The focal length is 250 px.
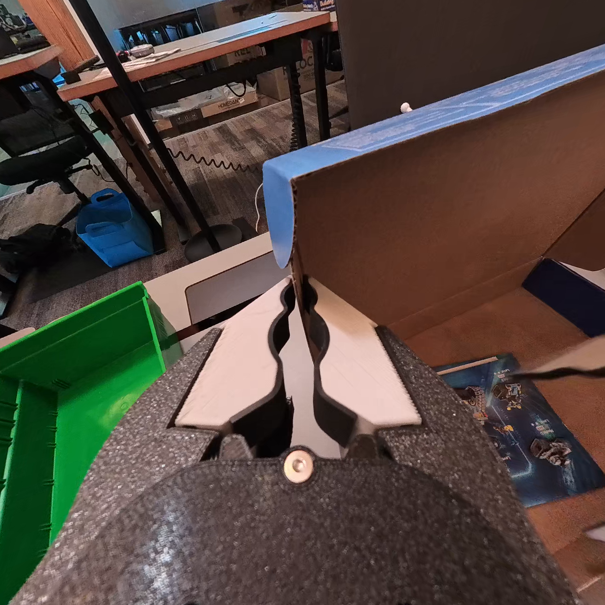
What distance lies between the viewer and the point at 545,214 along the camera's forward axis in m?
0.240

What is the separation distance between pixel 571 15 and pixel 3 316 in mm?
2564

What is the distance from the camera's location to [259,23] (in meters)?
1.291

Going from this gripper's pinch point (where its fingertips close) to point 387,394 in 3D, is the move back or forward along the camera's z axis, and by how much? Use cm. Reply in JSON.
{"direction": "back", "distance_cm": 8.2}

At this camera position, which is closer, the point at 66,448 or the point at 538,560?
the point at 538,560

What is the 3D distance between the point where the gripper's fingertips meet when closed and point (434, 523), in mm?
123

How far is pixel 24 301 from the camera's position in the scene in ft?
5.382

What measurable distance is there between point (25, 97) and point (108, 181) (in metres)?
1.813

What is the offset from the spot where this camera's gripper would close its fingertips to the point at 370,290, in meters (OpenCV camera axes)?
(0.056, 0.004, 0.058)

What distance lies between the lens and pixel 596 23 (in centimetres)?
31.2

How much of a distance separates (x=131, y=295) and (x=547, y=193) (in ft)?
1.550

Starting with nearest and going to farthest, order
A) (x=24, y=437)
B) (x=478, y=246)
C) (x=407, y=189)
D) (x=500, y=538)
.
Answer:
1. (x=500, y=538)
2. (x=407, y=189)
3. (x=478, y=246)
4. (x=24, y=437)

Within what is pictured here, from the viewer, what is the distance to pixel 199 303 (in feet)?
1.467

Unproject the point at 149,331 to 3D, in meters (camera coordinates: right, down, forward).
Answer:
(-0.241, 0.046, 0.400)

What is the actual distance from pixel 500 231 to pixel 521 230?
3.8 centimetres

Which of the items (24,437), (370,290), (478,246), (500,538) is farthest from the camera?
(24,437)

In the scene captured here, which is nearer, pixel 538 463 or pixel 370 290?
pixel 370 290

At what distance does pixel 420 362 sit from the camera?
0.081m

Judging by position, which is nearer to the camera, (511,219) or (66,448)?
(511,219)

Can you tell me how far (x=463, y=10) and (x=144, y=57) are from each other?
5.007 feet

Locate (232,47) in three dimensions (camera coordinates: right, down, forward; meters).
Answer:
(-0.307, -1.114, 1.110)

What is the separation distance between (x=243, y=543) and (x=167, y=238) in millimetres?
2077

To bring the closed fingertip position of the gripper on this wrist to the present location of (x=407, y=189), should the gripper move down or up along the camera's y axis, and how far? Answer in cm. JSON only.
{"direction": "up", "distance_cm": 5.0}

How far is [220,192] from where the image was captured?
209.2 cm

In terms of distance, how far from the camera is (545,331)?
0.319 meters

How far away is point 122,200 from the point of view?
5.610 ft

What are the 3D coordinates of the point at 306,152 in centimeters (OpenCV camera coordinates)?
(0.2, -6.2, 10.5)
